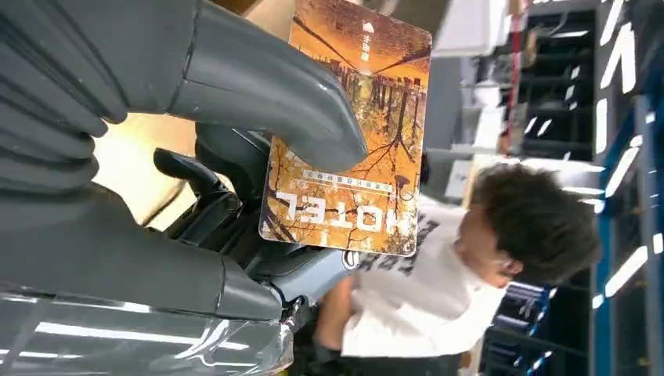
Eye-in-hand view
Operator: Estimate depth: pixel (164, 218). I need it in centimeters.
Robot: About 42.7 centimetres.
